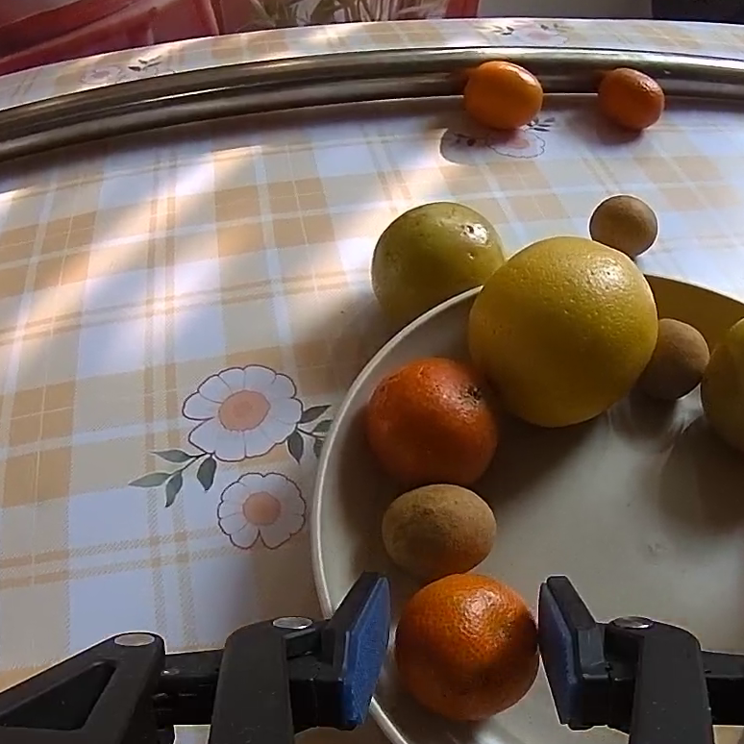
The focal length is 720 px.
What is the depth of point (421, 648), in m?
0.139
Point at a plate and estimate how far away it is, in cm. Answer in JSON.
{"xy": [662, 523], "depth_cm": 21.2}
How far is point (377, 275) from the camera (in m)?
0.242
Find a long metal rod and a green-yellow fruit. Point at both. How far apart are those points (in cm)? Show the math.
Long metal rod: pixel (288, 85), depth ≈ 33.1 cm
Green-yellow fruit: pixel (560, 323), depth ≈ 19.7 cm
Difference across the image ≈ 18.4 cm
Depth difference = 33.1 - 19.7 = 13.4 cm
Straight-line distance = sqrt(difference across the image^2 + depth difference^2) = sqrt(18.4^2 + 13.4^2) = 22.8 cm
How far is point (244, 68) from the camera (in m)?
0.323
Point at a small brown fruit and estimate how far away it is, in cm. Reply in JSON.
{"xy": [678, 362], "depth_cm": 22.8}
